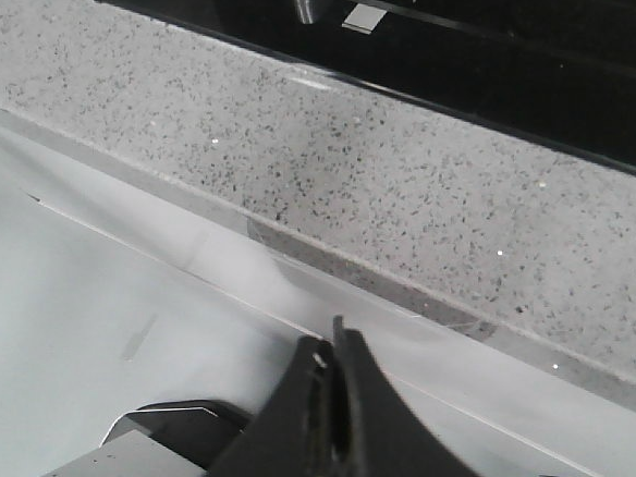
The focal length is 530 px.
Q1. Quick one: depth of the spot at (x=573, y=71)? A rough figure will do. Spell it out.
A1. Twenty-five centimetres.

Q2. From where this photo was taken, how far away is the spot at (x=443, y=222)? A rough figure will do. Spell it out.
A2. Twenty-four centimetres.

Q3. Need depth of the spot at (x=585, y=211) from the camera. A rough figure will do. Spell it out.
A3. Twenty-three centimetres.

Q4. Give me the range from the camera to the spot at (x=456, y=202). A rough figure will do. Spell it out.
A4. Twenty-four centimetres.

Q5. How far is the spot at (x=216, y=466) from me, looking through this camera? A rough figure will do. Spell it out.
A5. Seven centimetres.

